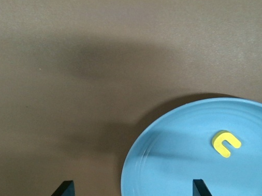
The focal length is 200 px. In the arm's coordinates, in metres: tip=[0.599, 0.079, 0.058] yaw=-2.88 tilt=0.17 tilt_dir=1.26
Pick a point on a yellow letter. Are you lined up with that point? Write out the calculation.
Yellow letter: at (218, 143)
Going straight down, the gripper lands at: (140, 155)
Error right in the picture ≈ 0.080 m
Error up in the picture ≈ 0.013 m
Picture right, in the arm's axes = (cos(yaw), sin(yaw)) = (cos(-2.88), sin(-2.88)) = (-0.966, -0.259)
Picture up, in the arm's axes = (-sin(yaw), cos(yaw)) = (0.259, -0.966)
Move = error right · picture right + error up · picture up = 0.080 · (-0.966, -0.259) + 0.013 · (0.259, -0.966) = (-0.074, -0.033) m
Goal = tip + move = (0.599, 0.079) + (-0.074, -0.033) = (0.525, 0.046) m
Length of the move = √((-0.074)² + (-0.033)²) = 0.081 m
Lined up (within 0.02 m)? 0.081 ≥ 0.02, so no
